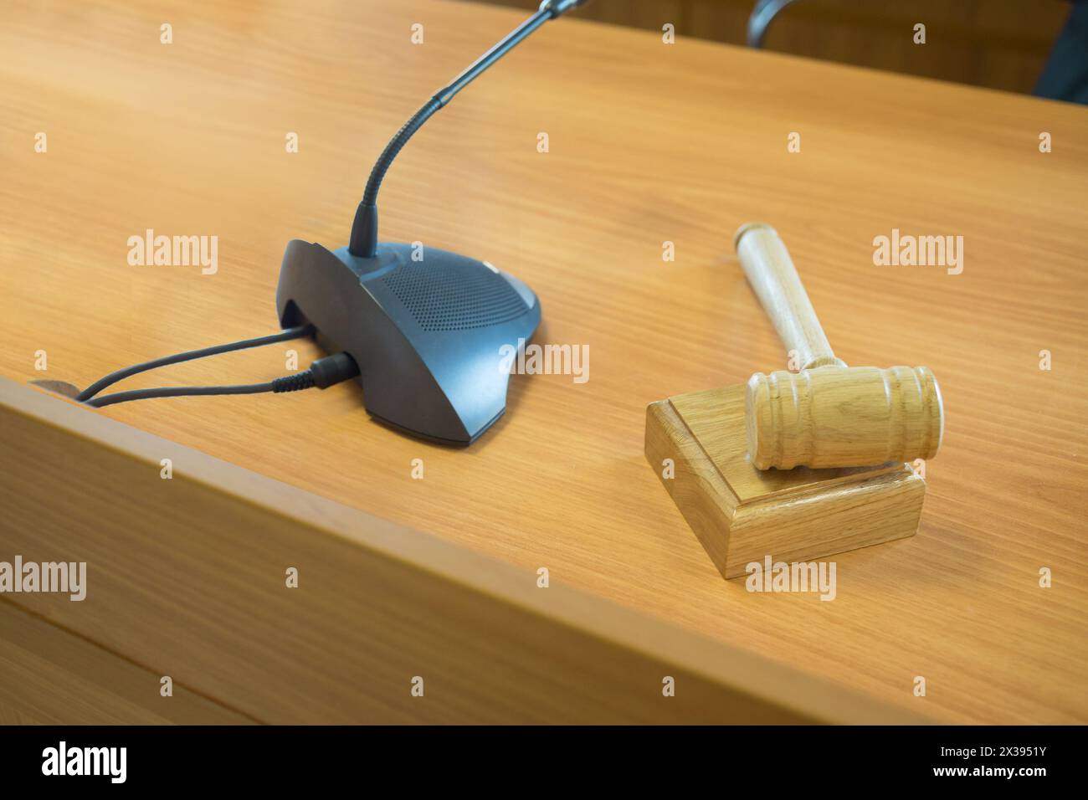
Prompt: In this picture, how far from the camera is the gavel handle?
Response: 90.1 centimeters

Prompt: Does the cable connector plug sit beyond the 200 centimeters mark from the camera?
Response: no

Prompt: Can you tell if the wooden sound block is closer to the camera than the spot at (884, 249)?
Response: yes

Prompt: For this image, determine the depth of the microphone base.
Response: 81.4 centimeters

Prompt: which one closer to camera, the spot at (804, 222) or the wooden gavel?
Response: the wooden gavel

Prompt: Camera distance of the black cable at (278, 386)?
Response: 83.8 centimeters

